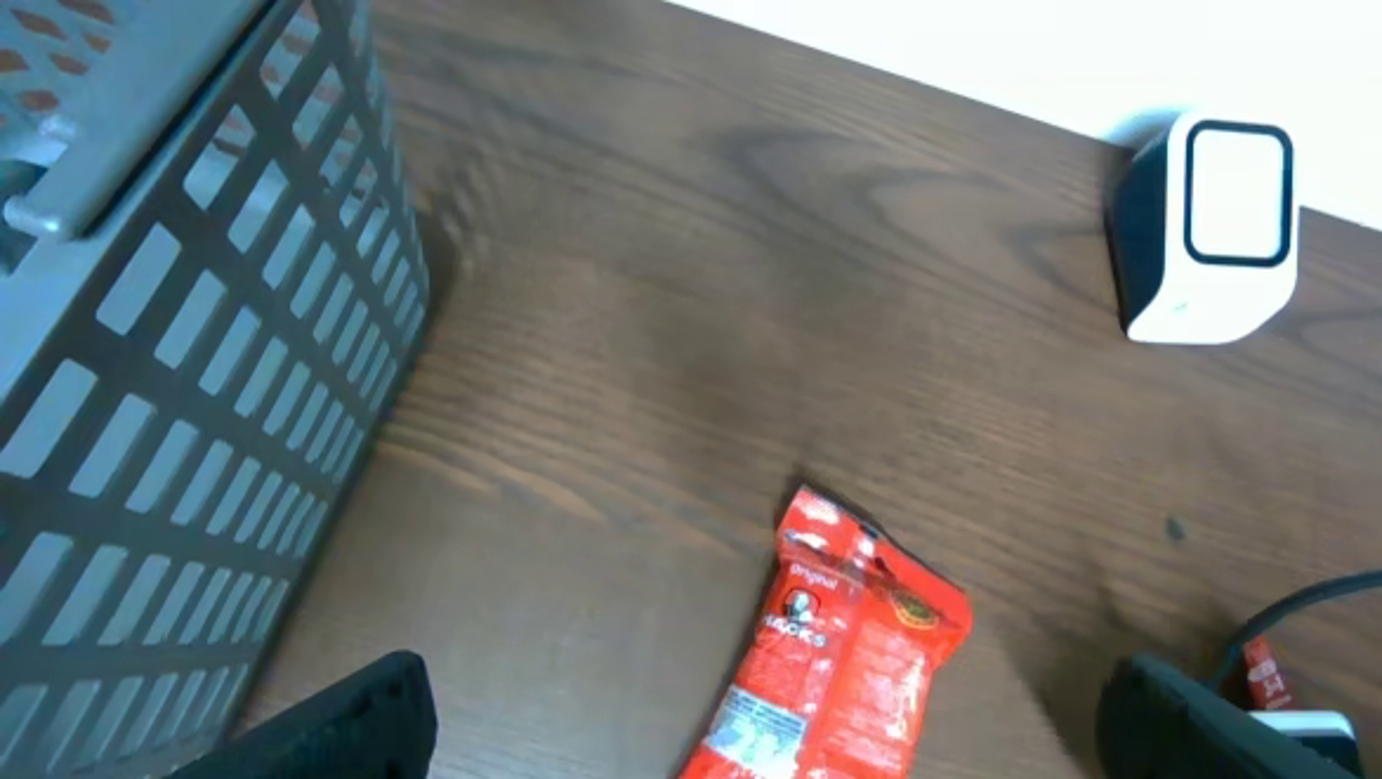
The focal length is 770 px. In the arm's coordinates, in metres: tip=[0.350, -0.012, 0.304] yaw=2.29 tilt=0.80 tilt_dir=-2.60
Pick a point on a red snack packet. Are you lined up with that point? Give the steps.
Red snack packet: pixel (793, 775)
Where the gripper would land, going straight down: (644, 688)
Offset right in the picture ≈ 0.070 m
Offset up in the picture ≈ -0.039 m
Picture right, in the arm's axes = (cos(yaw), sin(yaw)) = (cos(2.29), sin(2.29)) = (-0.659, 0.752)
Picture up, in the arm's axes = (-sin(yaw), cos(yaw)) = (-0.752, -0.659)
Move = offset right × picture right + offset up × picture up = 0.070 × (-0.659, 0.752) + (-0.039) × (-0.752, -0.659) = (-0.017, 0.078) m
Goal = tip + move = (0.350, -0.012) + (-0.017, 0.078) = (0.333, 0.066) m
Distance to move = √((-0.017)² + 0.078²) = 0.080 m
Lined up (within 0.02 m)? 0.080 ≥ 0.02, so no
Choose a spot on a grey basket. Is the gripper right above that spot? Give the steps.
Grey basket: pixel (218, 282)
Where the gripper would land, going straight down: (644, 688)
Offset right in the picture ≈ -0.128 m
Offset up in the picture ≈ 0.101 m
Picture right, in the arm's axes = (cos(yaw), sin(yaw)) = (cos(2.29), sin(2.29)) = (-0.659, 0.752)
Picture up, in the arm's axes = (-sin(yaw), cos(yaw)) = (-0.752, -0.659)
Move = offset right × picture right + offset up × picture up = -0.128 × (-0.659, 0.752) + 0.101 × (-0.752, -0.659) = (0.008, -0.163) m
Goal = tip + move = (0.350, -0.012) + (0.008, -0.163) = (0.358, -0.175) m
Distance to move = √(0.008² + (-0.163)²) = 0.163 m
Lined up (within 0.02 m)? 0.163 ≥ 0.02, so no
